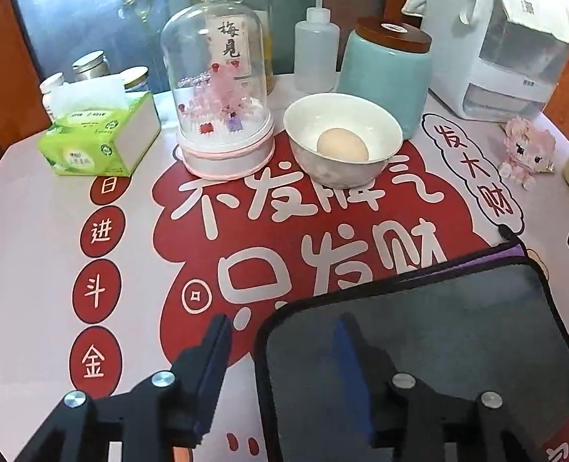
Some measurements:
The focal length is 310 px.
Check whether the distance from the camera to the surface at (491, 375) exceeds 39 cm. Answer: no
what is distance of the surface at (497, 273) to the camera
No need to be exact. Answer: 24 cm.
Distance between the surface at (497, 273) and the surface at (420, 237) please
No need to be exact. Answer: My estimate is 9 cm.
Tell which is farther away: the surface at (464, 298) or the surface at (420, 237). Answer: The surface at (420, 237), it's more distant.
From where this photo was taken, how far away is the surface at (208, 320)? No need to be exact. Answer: About 22 cm.
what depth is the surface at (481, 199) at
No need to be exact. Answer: The depth is 30 cm.
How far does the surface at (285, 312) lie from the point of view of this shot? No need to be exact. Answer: Estimated at 22 cm.
